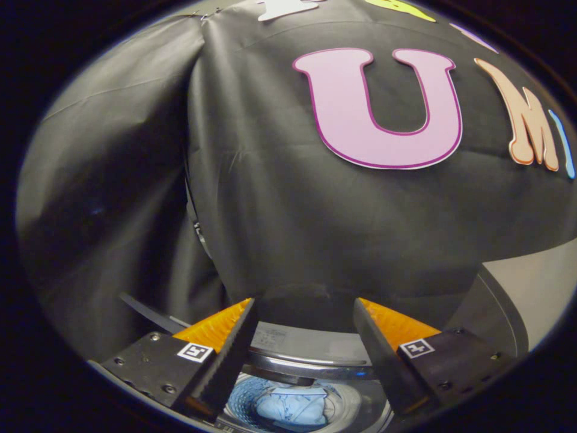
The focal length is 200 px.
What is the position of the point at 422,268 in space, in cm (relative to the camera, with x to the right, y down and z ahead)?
(21.2, 9.4, 25.0)

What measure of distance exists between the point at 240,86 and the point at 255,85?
0.100ft

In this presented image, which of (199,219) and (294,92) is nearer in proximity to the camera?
(294,92)

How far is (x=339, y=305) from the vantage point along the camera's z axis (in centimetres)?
31.8

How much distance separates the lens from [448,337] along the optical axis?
5.3 centimetres

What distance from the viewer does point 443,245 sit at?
0.753 feet

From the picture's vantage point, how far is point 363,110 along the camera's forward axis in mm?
234

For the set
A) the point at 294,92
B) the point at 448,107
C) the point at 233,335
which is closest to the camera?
the point at 233,335

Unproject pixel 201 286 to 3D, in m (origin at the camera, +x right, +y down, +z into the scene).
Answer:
(-0.186, 0.164, 0.361)

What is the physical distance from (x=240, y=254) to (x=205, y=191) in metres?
0.140

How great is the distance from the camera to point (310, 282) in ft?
1.064

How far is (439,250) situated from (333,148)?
24.3 centimetres

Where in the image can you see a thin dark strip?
(148, 313)

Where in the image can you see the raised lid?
[538,288]

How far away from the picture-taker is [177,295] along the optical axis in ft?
1.112

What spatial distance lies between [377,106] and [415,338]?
1.027 feet

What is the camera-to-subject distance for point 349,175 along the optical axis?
10.64 inches

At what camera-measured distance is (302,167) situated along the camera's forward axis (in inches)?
11.50

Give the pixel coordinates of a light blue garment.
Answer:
[292,406]
